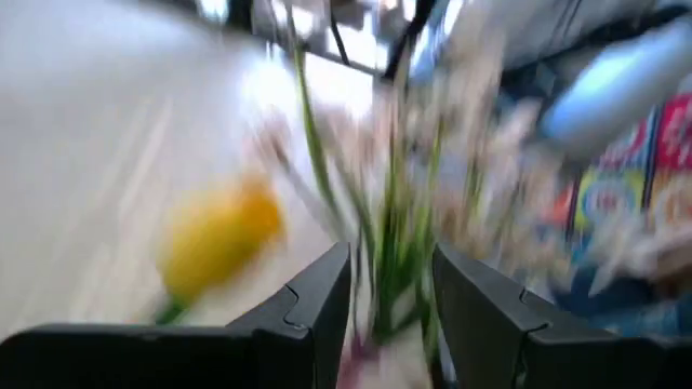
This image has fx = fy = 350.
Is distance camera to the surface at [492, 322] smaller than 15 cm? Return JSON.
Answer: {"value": true}
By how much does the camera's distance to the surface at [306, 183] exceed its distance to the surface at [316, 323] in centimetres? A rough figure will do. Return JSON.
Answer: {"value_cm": 48}
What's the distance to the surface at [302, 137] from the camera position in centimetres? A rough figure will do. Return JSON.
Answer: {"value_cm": 60}
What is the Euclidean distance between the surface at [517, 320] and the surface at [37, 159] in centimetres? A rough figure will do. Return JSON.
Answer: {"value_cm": 51}
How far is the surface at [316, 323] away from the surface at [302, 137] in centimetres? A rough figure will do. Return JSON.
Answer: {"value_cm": 56}
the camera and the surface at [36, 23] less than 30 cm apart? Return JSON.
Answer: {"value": false}
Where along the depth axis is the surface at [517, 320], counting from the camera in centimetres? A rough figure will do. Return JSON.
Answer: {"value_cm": 6}
